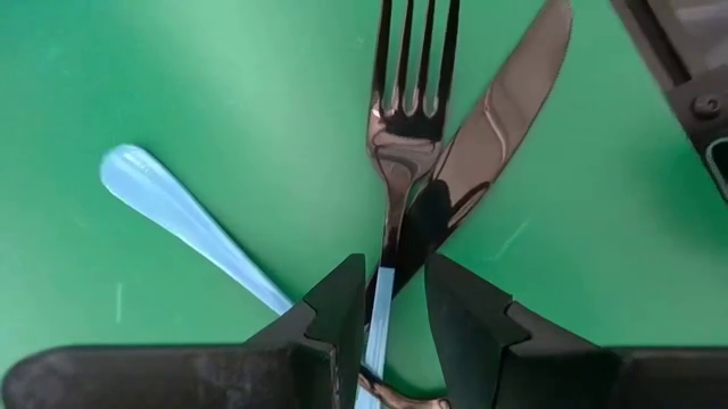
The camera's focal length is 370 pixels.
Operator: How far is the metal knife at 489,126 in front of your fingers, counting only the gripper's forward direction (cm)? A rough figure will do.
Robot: 2cm
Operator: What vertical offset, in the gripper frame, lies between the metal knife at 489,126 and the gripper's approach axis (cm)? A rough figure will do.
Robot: up by 4cm
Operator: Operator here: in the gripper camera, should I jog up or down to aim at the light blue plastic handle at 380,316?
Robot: down
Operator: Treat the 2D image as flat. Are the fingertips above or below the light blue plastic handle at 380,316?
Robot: above
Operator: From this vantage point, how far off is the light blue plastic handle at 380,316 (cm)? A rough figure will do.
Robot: 11cm
